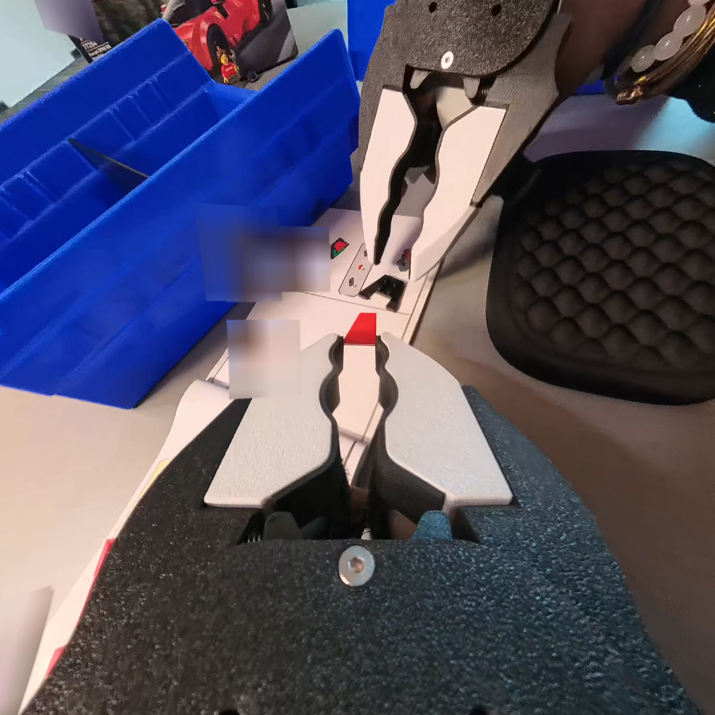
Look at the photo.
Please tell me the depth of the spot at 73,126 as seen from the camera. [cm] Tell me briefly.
The camera is 25.5 cm from the spot at 73,126.

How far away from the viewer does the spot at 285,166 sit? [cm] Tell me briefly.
It's roughly 20.9 cm from the lens.

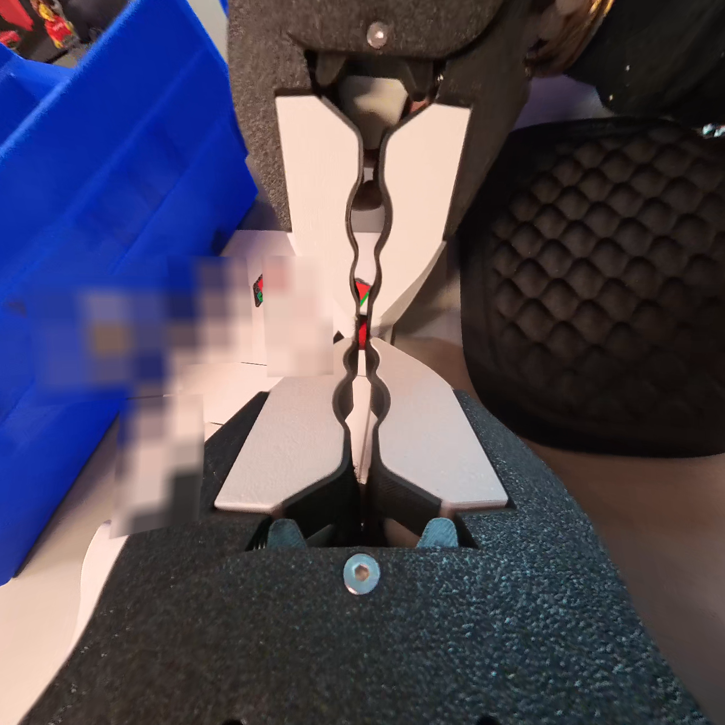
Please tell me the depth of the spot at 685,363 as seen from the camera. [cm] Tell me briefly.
The camera is 12.4 cm from the spot at 685,363.

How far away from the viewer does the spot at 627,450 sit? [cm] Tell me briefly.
It's roughly 12.5 cm from the lens.

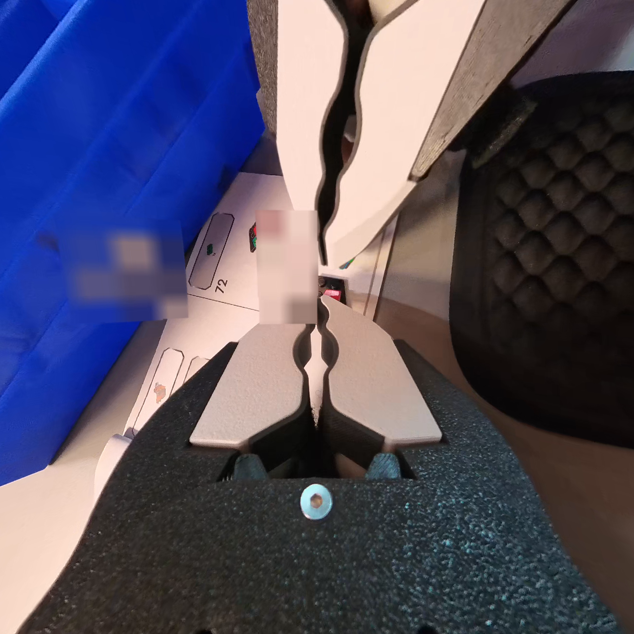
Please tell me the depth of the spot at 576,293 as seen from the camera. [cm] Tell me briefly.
The camera is 11.6 cm from the spot at 576,293.

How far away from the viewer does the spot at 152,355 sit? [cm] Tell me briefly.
It's roughly 17.0 cm from the lens.

